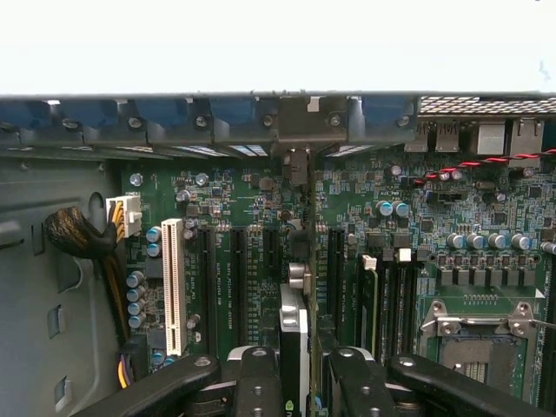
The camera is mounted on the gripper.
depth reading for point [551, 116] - 7 inches.
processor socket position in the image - [473, 337]
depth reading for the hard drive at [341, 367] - Not in the image.
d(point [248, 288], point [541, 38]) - 8 inches.
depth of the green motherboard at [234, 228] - 9 inches.
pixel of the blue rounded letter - Can't see any blue rounded letter.
